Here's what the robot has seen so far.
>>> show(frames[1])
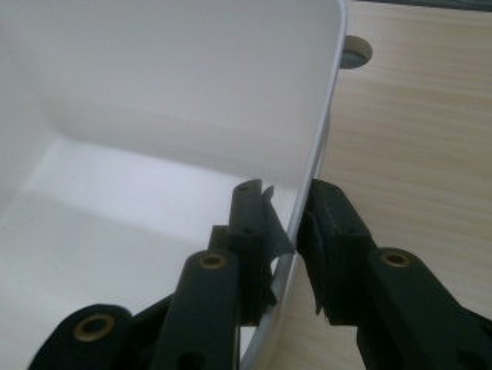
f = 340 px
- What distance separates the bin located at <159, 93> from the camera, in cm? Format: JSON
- {"result_cm": 25.3}
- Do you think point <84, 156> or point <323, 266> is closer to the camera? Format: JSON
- {"result": "point <323, 266>"}
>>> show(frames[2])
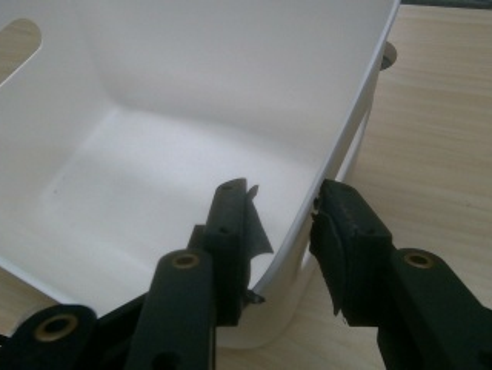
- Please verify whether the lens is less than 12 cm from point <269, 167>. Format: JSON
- {"result": false}
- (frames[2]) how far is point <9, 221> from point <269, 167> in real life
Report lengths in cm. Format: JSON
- {"result_cm": 21.0}
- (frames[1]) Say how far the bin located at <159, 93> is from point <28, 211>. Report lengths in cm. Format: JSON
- {"result_cm": 14.1}
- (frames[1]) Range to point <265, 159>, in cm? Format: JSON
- {"result_cm": 25.3}
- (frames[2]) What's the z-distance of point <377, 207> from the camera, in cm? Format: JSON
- {"result_cm": 24.2}
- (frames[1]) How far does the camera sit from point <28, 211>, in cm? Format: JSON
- {"result_cm": 26.8}
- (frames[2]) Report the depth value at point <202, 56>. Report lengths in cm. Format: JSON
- {"result_cm": 26.6}
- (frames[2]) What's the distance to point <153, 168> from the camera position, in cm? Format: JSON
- {"result_cm": 28.6}
